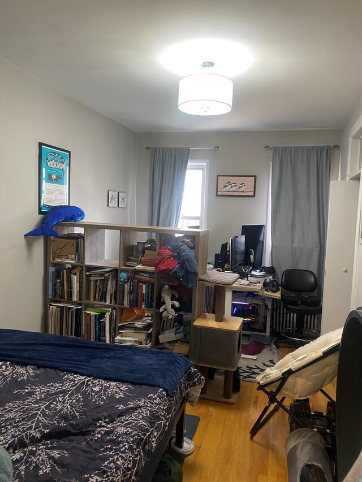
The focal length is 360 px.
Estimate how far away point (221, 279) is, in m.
3.061
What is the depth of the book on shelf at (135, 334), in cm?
320.7
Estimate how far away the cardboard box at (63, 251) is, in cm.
338.7
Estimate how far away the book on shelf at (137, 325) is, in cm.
323.4
